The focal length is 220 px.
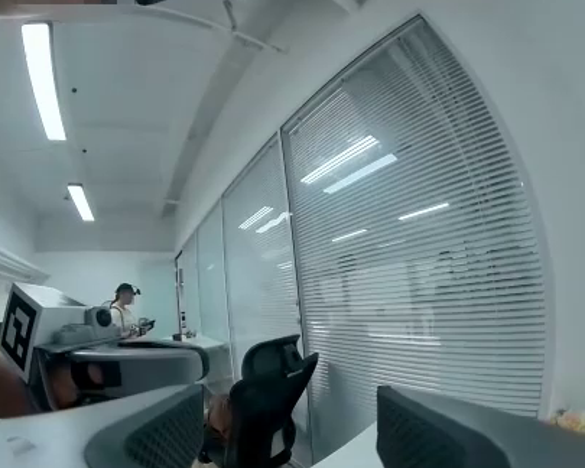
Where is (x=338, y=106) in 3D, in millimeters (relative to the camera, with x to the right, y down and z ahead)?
(258, -727, 1184)

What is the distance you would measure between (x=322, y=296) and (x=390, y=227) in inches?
19.70

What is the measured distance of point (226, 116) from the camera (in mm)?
2619

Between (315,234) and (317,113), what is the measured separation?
2.502 ft

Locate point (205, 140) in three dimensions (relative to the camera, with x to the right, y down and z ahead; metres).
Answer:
(-1.319, -1.486, 3.252)

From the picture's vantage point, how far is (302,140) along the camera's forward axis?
4.611ft

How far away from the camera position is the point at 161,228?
15.465 feet

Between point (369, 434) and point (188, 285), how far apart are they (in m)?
3.983

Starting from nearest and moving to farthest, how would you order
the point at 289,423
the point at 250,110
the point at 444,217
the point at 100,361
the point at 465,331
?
the point at 100,361 → the point at 465,331 → the point at 444,217 → the point at 289,423 → the point at 250,110

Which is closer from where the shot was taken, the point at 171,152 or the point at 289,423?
the point at 289,423

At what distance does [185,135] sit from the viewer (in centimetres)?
288.6

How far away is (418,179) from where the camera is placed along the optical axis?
806 millimetres

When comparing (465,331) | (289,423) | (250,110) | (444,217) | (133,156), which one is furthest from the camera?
(133,156)

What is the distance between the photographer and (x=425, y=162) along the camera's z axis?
789 mm

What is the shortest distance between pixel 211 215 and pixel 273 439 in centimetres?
253.1

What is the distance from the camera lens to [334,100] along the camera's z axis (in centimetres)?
121.6

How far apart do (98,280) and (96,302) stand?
0.467 meters

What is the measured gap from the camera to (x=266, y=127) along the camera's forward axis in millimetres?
1752

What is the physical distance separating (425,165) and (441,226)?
0.809 ft

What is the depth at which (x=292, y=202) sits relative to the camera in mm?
1418

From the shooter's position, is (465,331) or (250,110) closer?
(465,331)

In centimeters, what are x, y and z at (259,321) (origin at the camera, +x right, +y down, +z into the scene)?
(-26.0, 67.5, 159.2)
